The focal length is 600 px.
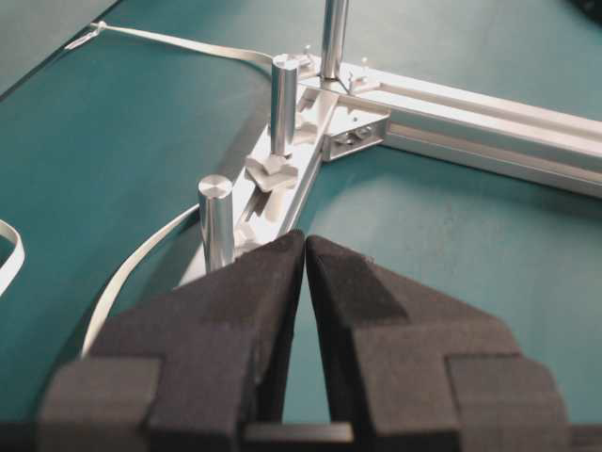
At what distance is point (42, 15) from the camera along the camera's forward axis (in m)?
0.370

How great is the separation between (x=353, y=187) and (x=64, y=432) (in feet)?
0.851

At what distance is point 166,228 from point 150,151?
59 mm

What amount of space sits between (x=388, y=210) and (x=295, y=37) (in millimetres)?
167

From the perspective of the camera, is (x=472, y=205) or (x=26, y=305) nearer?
(x=26, y=305)

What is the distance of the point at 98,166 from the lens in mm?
315

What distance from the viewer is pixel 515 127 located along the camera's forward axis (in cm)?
30.9

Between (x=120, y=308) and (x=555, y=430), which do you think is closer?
(x=555, y=430)

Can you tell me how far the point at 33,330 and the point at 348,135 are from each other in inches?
6.90

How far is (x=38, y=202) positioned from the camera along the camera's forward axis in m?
0.296

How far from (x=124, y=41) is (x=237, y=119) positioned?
0.111 m

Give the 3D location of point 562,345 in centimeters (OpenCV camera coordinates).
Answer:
(11.7, 5.3, 25.8)

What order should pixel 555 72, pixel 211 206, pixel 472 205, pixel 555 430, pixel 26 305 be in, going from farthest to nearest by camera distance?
pixel 555 72 > pixel 472 205 > pixel 26 305 > pixel 211 206 > pixel 555 430

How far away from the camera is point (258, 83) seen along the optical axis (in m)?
0.373

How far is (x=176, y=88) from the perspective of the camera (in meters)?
0.365

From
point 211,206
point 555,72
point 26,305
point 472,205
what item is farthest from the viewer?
point 555,72

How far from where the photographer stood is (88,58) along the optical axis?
0.381 metres

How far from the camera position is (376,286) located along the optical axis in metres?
0.101

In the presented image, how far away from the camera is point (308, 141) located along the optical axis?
0.951 ft

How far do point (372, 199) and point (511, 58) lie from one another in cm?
17.9

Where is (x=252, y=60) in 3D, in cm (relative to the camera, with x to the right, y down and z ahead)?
(-2.4, -10.5, 38.8)

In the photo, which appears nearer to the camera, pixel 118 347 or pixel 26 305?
pixel 118 347

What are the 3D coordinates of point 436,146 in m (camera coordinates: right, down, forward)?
(0.080, -0.041, 0.325)
